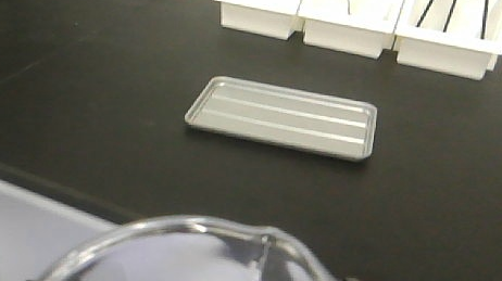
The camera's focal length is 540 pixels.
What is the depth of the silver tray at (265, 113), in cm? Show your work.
Real size ≈ 23.6 cm
Edges: (195, 100), (373, 134)
Apparent size = √((373 - 195)² + (134 - 100)²) = 181 px
Depth = focal length × real size / apparent size = 540 × 23.6 / 181 = 70.4 cm
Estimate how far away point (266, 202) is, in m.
0.581
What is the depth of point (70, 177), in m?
0.605
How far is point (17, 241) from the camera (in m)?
0.815
